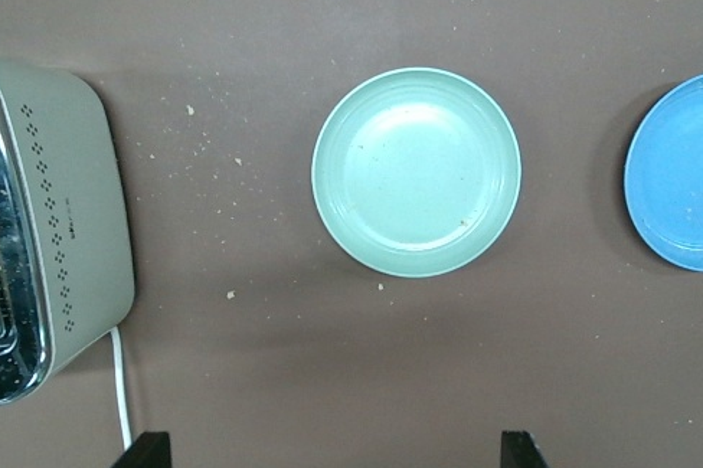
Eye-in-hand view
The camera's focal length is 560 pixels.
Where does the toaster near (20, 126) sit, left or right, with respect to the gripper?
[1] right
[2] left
[2]

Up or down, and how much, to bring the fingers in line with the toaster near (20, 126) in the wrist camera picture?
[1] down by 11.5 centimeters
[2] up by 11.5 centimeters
[2]

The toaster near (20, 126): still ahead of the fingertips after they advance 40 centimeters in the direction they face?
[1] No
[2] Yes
[1]

